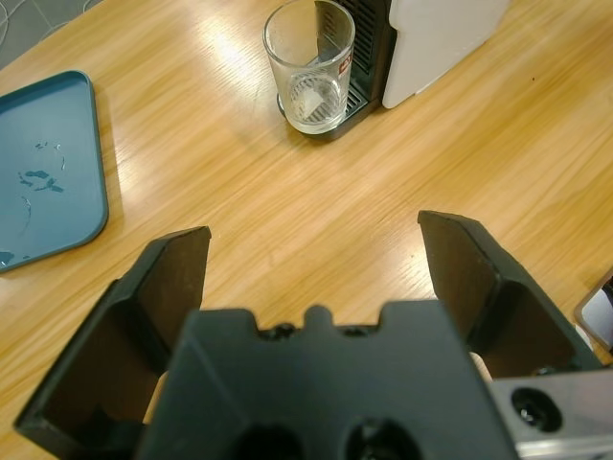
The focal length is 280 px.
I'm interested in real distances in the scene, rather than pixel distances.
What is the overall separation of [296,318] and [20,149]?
0.40 metres

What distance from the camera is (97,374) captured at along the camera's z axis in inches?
2.52

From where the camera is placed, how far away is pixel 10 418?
26.0 cm

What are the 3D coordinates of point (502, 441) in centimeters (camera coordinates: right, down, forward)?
(2.6, 2.6, 3.8)

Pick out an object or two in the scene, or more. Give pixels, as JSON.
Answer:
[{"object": "clear glass tumbler", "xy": [308, 62]}]

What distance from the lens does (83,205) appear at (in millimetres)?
313

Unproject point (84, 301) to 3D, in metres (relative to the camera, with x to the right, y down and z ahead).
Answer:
(-0.233, 0.054, 0.288)

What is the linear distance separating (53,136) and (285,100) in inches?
11.82

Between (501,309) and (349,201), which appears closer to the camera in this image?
(501,309)

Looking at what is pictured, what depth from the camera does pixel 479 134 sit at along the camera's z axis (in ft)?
1.02

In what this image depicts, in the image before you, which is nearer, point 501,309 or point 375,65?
point 501,309

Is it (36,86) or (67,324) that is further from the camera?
(36,86)

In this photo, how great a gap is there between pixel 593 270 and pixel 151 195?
1.510ft

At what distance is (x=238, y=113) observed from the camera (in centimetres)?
33.5

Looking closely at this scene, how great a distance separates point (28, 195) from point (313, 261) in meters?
0.34

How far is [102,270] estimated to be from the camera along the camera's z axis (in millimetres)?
295

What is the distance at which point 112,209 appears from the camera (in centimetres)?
31.2

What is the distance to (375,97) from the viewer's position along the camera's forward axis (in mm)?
301
